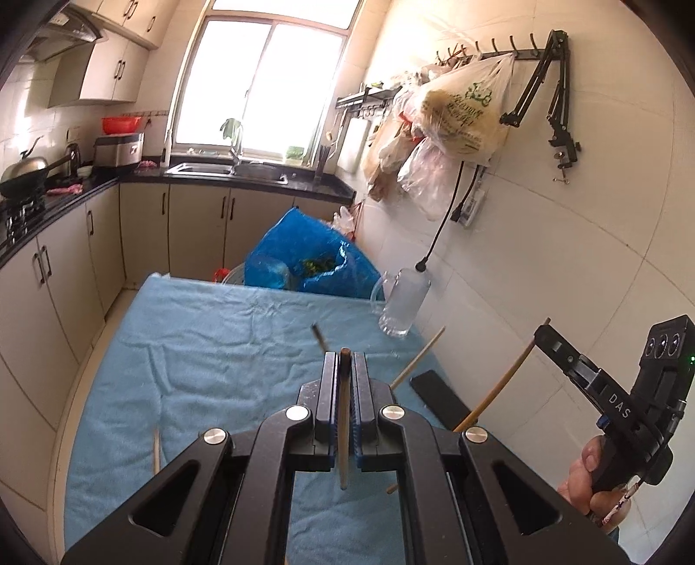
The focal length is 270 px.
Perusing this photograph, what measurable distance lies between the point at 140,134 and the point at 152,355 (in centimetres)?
147.1

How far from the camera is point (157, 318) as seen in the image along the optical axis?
17.48 inches

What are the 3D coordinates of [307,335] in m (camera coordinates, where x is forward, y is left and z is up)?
(0.559, 0.080, -0.094)

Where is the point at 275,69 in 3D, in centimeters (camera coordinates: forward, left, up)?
(141.5, 51.5, 163.6)

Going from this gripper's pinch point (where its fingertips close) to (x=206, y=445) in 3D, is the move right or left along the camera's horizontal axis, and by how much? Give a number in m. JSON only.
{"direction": "left", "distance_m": 0.036}

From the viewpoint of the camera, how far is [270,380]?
430mm

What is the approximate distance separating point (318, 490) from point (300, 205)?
142.9cm

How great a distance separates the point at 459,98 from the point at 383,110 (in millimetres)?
889

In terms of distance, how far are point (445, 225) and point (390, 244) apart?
0.337m

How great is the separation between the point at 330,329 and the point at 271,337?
0.458 ft

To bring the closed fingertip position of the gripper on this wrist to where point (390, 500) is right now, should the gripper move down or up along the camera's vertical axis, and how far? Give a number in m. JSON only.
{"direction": "down", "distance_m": 0.267}

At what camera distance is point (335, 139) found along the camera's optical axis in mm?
1680

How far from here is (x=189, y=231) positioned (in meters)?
1.348

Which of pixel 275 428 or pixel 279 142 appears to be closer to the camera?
pixel 275 428

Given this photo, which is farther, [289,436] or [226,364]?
[226,364]

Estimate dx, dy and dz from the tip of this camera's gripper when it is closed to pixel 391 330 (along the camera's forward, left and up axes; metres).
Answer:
(0.517, -0.113, -0.064)

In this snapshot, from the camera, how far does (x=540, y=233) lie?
46.4 cm

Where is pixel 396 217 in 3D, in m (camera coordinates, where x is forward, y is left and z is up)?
(1.050, -0.211, 0.301)

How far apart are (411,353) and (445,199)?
0.468m

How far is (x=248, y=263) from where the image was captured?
77.1 cm

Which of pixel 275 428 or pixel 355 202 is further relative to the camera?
pixel 355 202

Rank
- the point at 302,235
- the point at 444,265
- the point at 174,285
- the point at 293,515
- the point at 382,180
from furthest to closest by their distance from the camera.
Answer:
the point at 382,180, the point at 302,235, the point at 444,265, the point at 174,285, the point at 293,515

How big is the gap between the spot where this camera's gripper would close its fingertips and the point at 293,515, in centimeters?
28.4

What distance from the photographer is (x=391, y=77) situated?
32.51 inches

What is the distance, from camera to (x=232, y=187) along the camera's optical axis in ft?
4.253

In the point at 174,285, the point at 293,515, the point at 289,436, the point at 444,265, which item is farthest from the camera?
the point at 444,265

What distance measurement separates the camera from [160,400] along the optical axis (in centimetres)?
31.5
